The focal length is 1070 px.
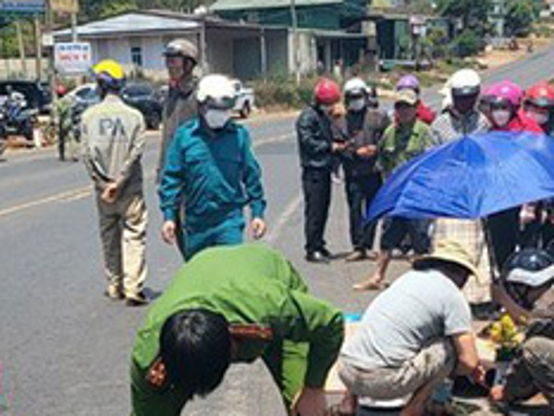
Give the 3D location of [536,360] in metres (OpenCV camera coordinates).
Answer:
(1.36, 0.80, 5.61)

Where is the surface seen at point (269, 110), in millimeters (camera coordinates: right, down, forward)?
(-342, -4576, 50822)

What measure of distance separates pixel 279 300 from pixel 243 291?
124 millimetres

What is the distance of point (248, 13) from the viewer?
7619 cm

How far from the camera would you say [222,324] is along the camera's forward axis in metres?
3.28

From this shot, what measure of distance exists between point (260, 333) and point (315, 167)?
7323mm

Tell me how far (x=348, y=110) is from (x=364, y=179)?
2.39 ft

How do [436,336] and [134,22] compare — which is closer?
[436,336]

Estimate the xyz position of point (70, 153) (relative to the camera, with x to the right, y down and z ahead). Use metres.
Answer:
(-5.32, -1.40, 27.67)

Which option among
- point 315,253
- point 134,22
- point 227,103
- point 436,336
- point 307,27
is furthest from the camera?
point 307,27

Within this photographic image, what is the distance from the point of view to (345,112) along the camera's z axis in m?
10.9

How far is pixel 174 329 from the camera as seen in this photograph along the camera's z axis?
3.25 metres

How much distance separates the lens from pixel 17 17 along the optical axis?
48529 millimetres

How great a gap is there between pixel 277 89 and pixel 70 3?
35.8 feet

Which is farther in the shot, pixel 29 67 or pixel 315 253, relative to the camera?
pixel 29 67

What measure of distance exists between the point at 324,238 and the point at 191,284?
832 cm

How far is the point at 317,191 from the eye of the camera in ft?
35.1

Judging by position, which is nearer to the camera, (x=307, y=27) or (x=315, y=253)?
(x=315, y=253)

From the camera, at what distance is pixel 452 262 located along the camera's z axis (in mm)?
5514

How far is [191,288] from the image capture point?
3570 millimetres

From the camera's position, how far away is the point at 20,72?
49.6 m

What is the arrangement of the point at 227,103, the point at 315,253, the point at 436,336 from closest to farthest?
the point at 436,336, the point at 227,103, the point at 315,253

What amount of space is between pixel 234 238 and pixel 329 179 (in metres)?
3.93
